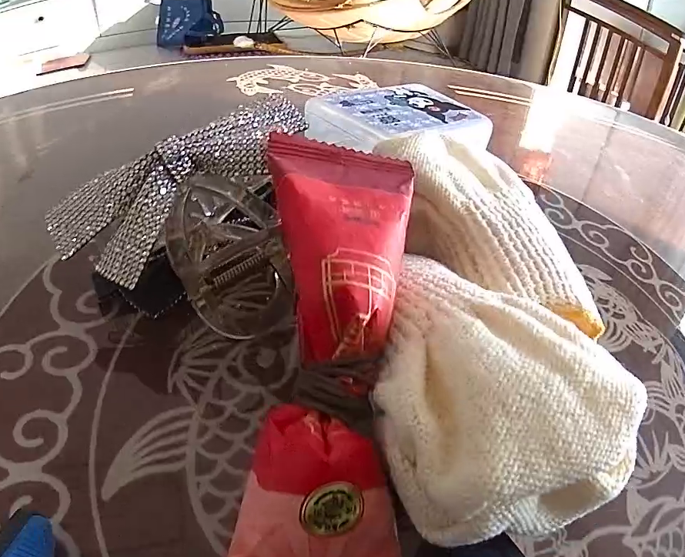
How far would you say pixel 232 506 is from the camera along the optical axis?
0.108m

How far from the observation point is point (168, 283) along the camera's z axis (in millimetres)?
147

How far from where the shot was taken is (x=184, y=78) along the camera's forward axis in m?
0.340

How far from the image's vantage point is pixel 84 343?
13.8 cm

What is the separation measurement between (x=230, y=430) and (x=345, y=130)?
154mm

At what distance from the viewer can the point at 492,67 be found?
7.683 ft

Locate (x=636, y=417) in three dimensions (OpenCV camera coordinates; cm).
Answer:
(6.1, 2.4, 8.0)

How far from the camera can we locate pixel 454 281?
115 millimetres

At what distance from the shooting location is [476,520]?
0.080m

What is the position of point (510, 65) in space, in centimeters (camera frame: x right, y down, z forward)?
(93.3, -116.7, 226.3)

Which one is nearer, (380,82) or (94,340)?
(94,340)

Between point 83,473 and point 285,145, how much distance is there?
0.350 ft

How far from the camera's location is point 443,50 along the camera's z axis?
2.340 m

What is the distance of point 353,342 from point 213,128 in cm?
8.5

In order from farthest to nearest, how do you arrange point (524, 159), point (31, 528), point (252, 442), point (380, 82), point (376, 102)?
point (380, 82), point (524, 159), point (376, 102), point (252, 442), point (31, 528)

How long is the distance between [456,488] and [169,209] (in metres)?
0.107

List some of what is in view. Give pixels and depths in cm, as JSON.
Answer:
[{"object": "printed lid", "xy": [393, 115], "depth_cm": 23.0}, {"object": "red snack packet", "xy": [347, 246], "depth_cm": 11.3}, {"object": "pink-red sachet", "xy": [312, 524], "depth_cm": 9.2}, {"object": "rhinestone bow", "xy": [147, 192], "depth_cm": 13.1}]

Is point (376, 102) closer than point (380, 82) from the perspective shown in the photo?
Yes
